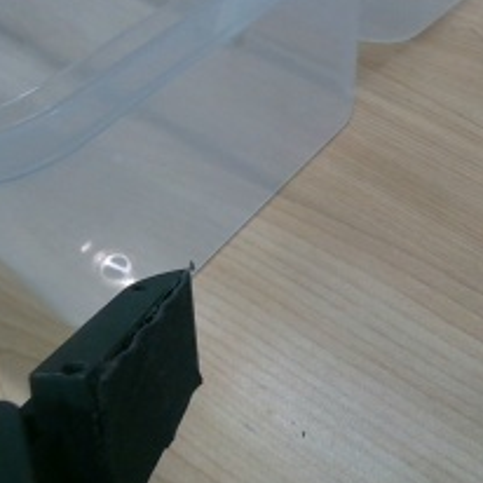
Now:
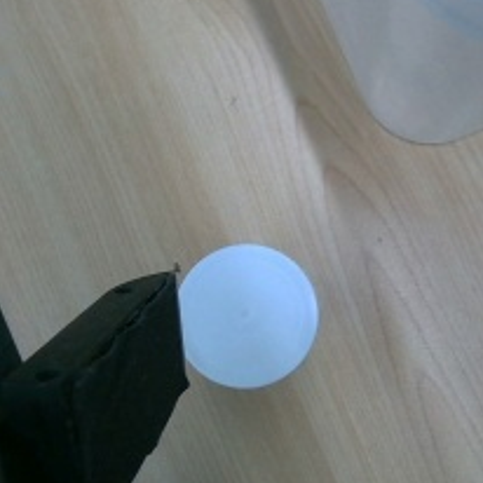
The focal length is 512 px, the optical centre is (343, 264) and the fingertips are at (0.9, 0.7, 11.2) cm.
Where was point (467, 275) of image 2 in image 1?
[232, 416]
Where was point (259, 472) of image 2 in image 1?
out of view
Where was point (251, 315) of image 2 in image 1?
out of view
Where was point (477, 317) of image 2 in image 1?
[265, 455]
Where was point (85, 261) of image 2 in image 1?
out of view
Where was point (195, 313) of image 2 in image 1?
out of view
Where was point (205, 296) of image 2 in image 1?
out of view
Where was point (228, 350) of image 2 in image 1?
out of view
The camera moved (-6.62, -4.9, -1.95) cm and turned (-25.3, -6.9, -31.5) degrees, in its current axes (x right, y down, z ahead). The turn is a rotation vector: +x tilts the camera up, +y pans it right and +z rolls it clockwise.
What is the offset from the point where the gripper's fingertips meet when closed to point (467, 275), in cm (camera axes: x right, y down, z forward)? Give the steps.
In image 1: (232, 416)
Lens distortion: small
Corrected for the turn = (232, 416) rotated by (25.3, 6.9, 31.5) degrees = (294, 134)
Parallax in x = 294 - 467 = -173 px
Pixels from centre = 294 - 343 = -49 px
Depth = (focal length * move right - pixels from centre * move ahead) / parallax = (512 * (-6.62) - (-49) * (-1.95)) / (-173) = (-3389.44 - 95.55) / (-173) = -3484.99 / (-173) = 20.1 cm
Right of the camera = (x - centre x) * depth / focal length = (467 - 343) * 20.1 / 512 = 4.9 cm
Down from the camera = (y - centre y) * depth / focal length = (275 - 264) * 20.1 / 512 = 0.4 cm
From the fingertips = (right, down, depth) - fingertips = (4.9, 0.4, 20.1) - (0.9, 0.7, 11.2) = (4.0, -0.3, 8.9) cm
Would the fingertips close on that exact spot? no
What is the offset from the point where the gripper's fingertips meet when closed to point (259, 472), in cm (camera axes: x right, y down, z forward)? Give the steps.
In image 1: out of view, so can't triangulate
Depth: about 18.9 cm
Right of the camera = (x - centre x) * depth / focal length = (259 - 343) * 18.9 / 512 = -3.1 cm
Down from the camera = (y - centre y) * depth / focal length = (472 - 264) * 18.9 / 512 = 7.7 cm
From the fingertips = (right, down, depth) - fingertips = (-3.1, 7.7, 18.9) - (0.9, 0.7, 11.2) = (-4.0, 7.0, 7.7) cm
Would the fingertips close on that exact spot? no
